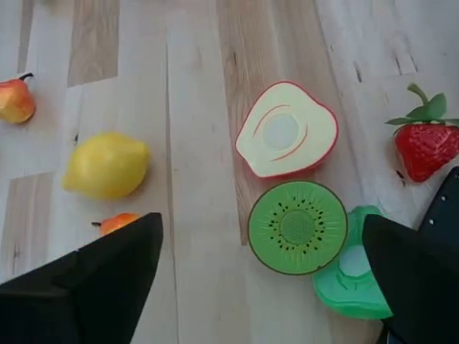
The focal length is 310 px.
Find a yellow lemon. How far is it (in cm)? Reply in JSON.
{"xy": [110, 159], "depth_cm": 19.0}
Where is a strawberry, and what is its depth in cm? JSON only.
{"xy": [428, 139], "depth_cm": 16.4}
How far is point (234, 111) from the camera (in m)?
0.222
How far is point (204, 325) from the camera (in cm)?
18.2
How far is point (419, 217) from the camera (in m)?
0.178
